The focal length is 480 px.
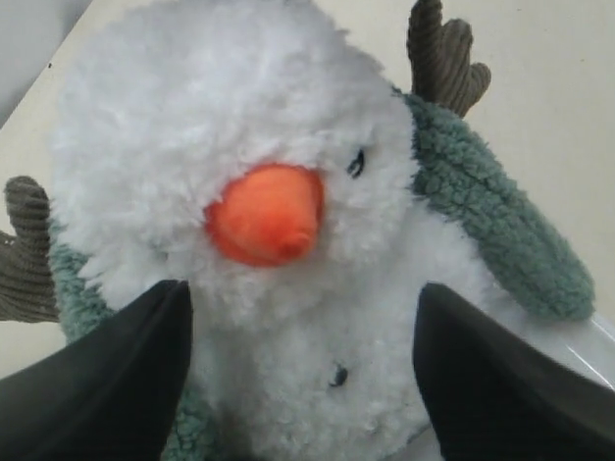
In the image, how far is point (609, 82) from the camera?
0.305 meters

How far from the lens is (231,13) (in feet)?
0.385

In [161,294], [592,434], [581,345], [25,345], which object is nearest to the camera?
[592,434]

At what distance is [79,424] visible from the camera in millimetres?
66

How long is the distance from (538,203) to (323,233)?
0.625ft

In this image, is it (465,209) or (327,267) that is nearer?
(327,267)

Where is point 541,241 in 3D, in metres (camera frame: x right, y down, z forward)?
(0.081, 0.004, 0.168)

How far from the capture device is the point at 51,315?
0.154 metres

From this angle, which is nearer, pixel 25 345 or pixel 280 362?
pixel 280 362

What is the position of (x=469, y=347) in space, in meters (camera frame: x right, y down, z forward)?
(0.029, 0.021, 0.088)

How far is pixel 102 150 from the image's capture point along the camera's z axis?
0.113m

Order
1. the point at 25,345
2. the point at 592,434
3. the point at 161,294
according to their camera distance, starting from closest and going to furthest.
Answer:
the point at 592,434 → the point at 161,294 → the point at 25,345

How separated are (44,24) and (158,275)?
0.483 m

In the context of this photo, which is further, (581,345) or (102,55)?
(581,345)

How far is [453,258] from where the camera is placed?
0.163 metres

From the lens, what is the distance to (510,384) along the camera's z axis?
0.239 ft

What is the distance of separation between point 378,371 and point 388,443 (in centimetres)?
2.8

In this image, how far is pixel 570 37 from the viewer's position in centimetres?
33.6

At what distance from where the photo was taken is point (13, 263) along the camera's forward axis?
144mm

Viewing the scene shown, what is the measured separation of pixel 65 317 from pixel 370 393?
0.091m

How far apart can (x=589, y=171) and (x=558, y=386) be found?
24.1cm

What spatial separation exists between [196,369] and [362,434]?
0.056 meters

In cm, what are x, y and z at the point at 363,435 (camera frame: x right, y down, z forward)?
(1.8, 6.4, 15.6)
